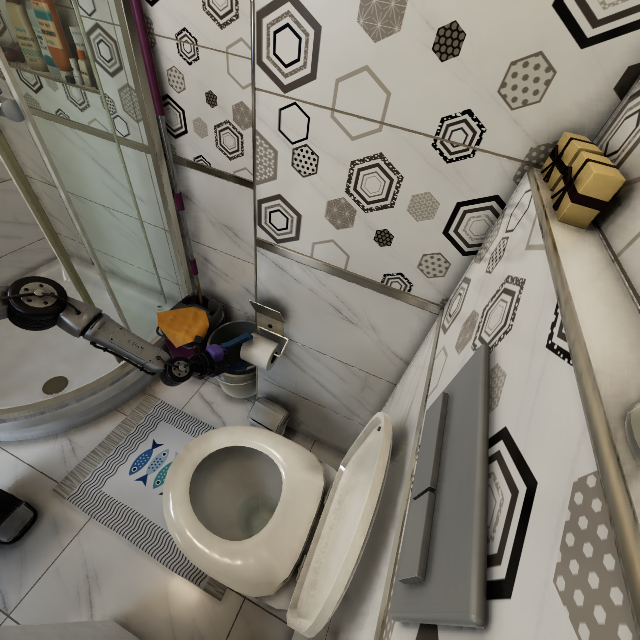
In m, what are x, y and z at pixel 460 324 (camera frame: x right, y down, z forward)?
(0.222, 0.007, 0.482)

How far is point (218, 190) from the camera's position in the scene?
1.04 m

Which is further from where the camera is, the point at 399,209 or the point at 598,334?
the point at 399,209

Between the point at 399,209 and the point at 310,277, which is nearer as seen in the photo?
the point at 399,209

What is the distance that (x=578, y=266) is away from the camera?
10.36 inches

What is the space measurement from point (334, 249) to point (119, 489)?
119.0cm

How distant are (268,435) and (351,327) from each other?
42.5 cm

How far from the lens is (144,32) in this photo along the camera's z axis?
0.79 metres

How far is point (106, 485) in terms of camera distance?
1.13m

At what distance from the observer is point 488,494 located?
0.730ft

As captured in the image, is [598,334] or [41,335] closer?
[598,334]

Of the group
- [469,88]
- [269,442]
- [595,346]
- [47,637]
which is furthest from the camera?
[269,442]

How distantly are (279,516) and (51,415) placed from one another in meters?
0.96

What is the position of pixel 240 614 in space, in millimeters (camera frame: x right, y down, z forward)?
(-249, 921, 953)

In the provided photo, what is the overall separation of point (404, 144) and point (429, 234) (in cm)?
16.4

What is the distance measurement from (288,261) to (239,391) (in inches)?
32.16

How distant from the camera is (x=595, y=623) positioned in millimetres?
118

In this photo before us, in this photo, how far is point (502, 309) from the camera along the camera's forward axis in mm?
337

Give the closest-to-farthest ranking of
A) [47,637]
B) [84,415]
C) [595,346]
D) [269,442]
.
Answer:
[595,346], [47,637], [269,442], [84,415]

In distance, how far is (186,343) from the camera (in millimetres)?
1242

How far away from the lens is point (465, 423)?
0.939ft

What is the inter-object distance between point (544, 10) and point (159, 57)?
0.93 m

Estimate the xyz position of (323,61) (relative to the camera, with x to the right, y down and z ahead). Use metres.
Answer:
(0.005, -0.404, 0.476)
